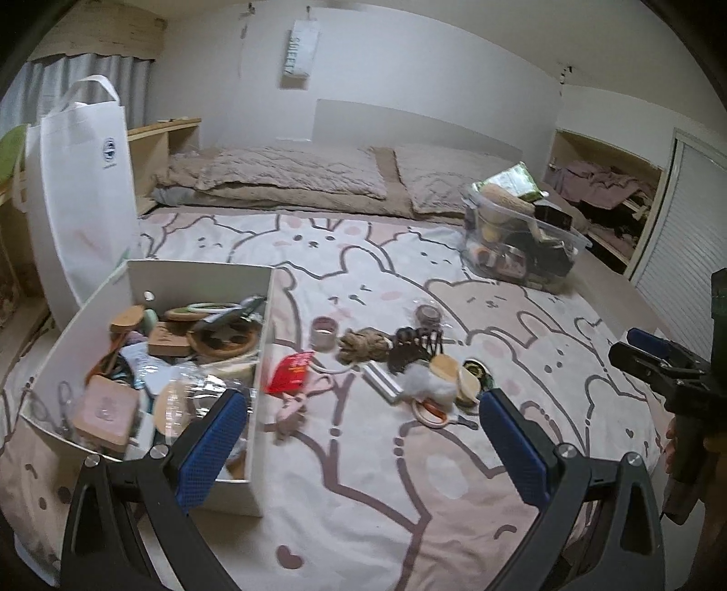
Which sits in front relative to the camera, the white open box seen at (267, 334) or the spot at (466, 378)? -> The white open box seen at (267, 334).
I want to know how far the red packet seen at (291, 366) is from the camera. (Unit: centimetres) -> 36.7 cm.
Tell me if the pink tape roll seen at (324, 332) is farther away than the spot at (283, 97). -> No.
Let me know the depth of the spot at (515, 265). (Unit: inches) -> 26.7 in.
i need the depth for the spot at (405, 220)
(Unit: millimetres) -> 954 mm.
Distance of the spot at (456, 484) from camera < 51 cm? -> Yes.
